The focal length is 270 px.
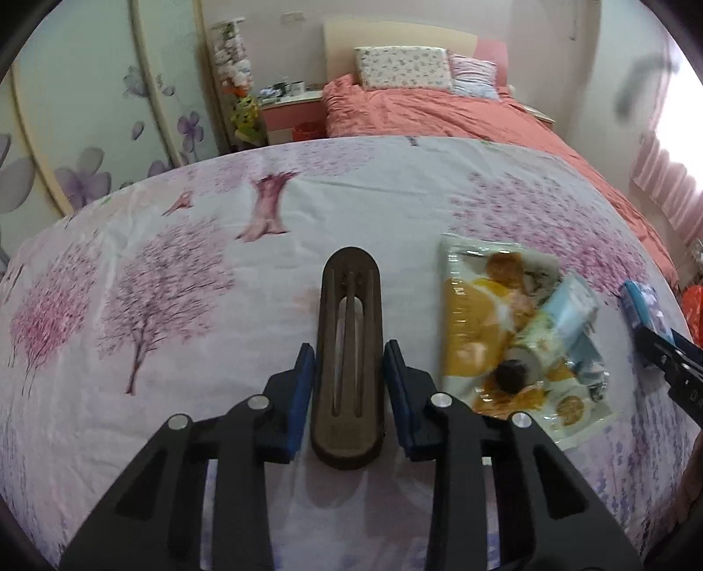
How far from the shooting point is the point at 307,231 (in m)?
0.188

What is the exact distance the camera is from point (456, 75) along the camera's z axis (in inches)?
57.06

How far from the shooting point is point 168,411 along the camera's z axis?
0.358ft

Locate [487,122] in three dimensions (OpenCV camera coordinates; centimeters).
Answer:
(73.8, -88.3, 114.4)

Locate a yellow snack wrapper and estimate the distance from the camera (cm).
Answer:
[471,307], 12.7 cm

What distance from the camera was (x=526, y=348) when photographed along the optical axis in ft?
0.327

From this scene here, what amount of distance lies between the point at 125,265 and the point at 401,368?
238 mm

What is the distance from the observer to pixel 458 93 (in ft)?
4.843

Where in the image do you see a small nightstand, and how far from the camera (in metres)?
[290, 109], 1.490 metres

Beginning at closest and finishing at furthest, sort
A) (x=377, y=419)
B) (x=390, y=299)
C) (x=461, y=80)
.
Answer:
(x=377, y=419), (x=390, y=299), (x=461, y=80)

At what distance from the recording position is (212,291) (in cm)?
15.8

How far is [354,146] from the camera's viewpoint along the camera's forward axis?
0.279 m

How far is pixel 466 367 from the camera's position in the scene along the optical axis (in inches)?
4.26

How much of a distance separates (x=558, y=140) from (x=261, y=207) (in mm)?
1810

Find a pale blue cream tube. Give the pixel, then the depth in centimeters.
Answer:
(555, 321), 11.1 centimeters

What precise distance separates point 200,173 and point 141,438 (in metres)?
0.285

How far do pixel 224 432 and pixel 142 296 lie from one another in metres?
0.157

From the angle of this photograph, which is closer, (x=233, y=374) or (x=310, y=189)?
(x=233, y=374)

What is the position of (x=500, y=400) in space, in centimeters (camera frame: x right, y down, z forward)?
(6.8, 5.2, 10.2)

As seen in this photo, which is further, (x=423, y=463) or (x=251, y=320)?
(x=251, y=320)
